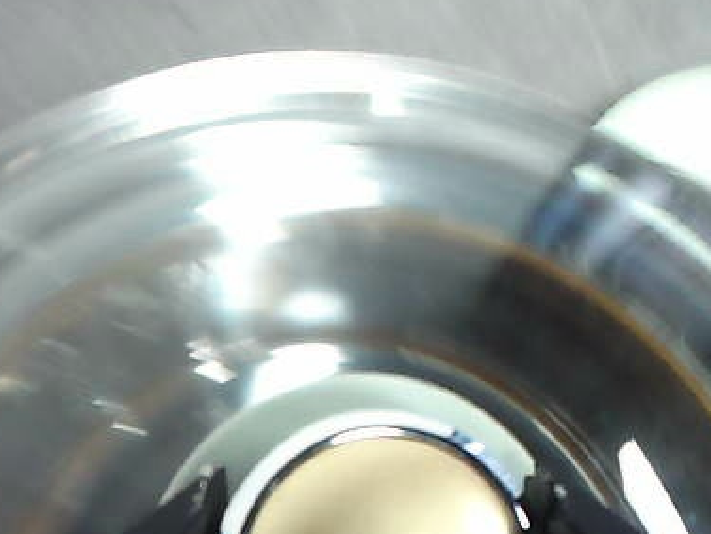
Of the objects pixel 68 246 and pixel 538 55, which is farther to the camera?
pixel 538 55

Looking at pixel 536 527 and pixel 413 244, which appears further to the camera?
pixel 413 244

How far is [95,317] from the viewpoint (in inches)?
7.39

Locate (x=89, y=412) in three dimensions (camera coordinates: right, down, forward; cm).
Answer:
(-5.9, 3.2, 18.9)

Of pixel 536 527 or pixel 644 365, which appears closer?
pixel 536 527

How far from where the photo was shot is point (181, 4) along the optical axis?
427 millimetres

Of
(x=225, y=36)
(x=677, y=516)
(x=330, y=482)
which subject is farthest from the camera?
(x=225, y=36)

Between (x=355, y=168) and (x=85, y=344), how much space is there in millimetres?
70

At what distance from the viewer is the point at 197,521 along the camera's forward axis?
0.112 m

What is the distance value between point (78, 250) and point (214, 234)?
29mm

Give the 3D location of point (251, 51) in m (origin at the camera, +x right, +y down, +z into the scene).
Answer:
(-0.049, -0.102, 0.417)

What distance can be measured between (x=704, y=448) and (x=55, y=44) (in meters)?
0.344

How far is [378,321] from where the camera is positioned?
196mm

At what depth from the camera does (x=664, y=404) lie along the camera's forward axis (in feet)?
0.601

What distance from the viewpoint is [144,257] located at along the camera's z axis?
0.189m

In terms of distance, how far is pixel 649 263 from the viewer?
185 mm

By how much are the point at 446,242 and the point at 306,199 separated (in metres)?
0.033

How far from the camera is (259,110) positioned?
0.191m

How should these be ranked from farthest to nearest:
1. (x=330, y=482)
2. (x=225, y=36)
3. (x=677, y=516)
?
(x=225, y=36) > (x=677, y=516) > (x=330, y=482)

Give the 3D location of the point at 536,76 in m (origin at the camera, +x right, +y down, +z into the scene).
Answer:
(0.089, -0.093, 0.424)

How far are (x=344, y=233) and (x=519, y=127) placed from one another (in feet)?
0.153

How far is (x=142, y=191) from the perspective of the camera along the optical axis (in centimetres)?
18.8
